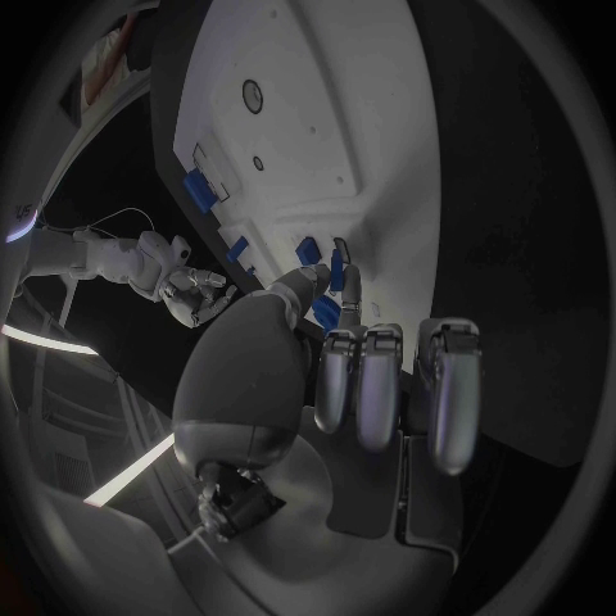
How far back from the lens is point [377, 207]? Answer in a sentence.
Point [377, 207] sits 4.2 in from the camera.
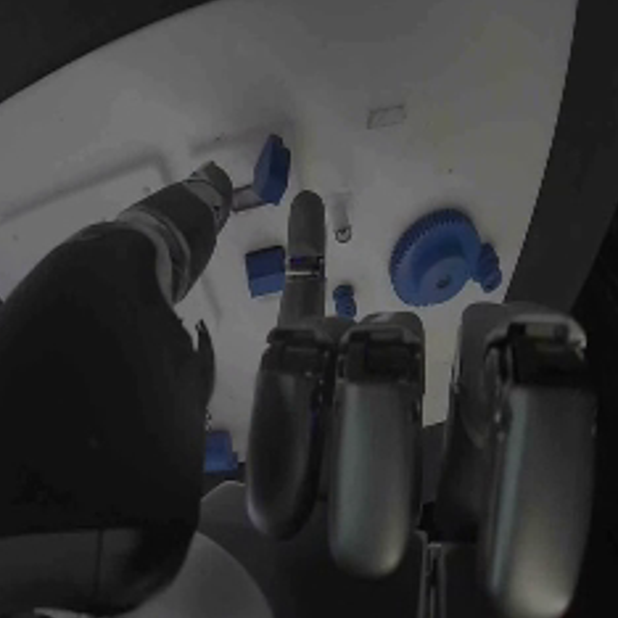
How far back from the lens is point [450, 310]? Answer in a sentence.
Point [450, 310] sits 10.5 in from the camera.
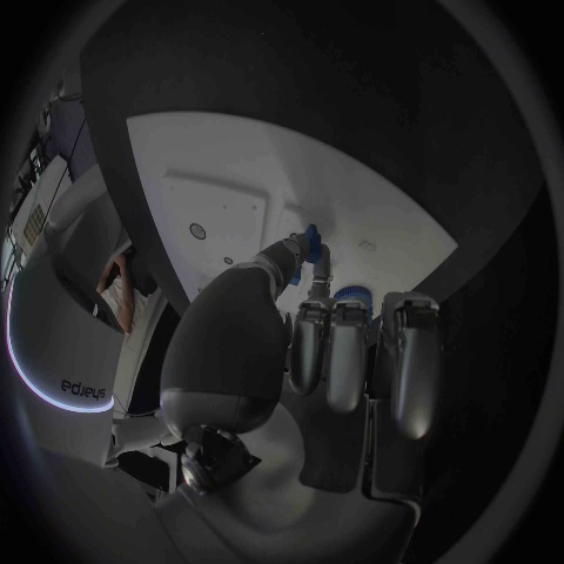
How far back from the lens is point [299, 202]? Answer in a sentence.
Point [299, 202] sits 5.6 in from the camera.
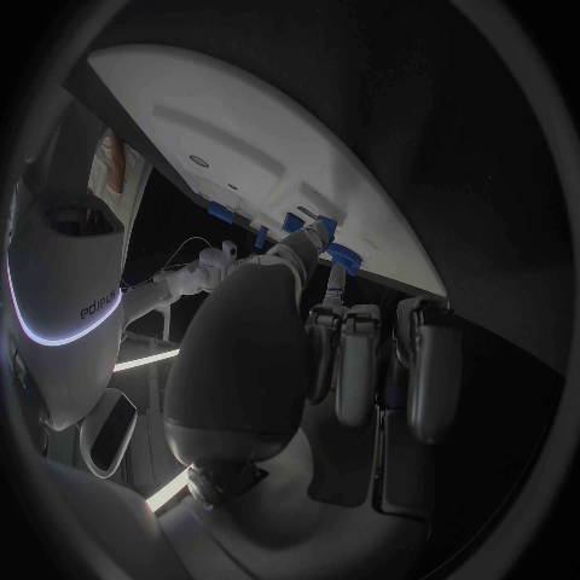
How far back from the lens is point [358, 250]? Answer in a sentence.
Point [358, 250] sits 8.5 in from the camera.
